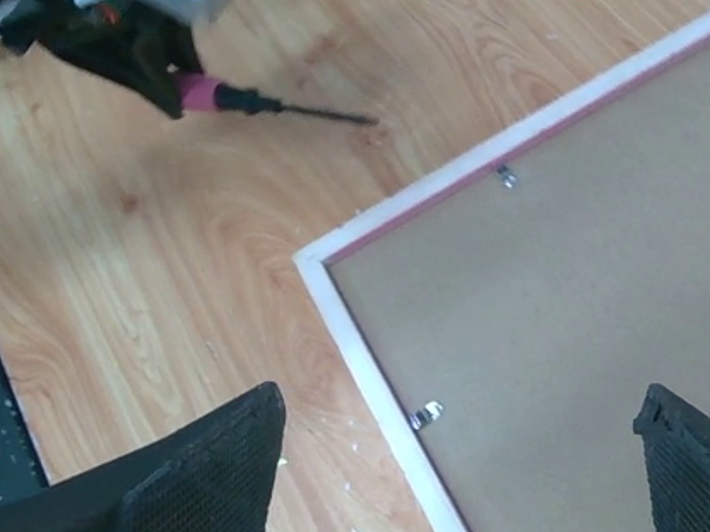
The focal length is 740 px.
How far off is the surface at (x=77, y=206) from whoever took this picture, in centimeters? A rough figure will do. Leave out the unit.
54
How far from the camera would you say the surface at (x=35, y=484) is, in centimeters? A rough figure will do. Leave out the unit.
46
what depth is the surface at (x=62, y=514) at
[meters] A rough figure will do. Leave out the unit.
0.09
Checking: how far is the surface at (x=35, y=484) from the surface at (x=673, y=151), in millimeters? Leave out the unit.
418
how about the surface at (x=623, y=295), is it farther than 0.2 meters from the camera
yes
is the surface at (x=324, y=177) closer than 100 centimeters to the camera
yes
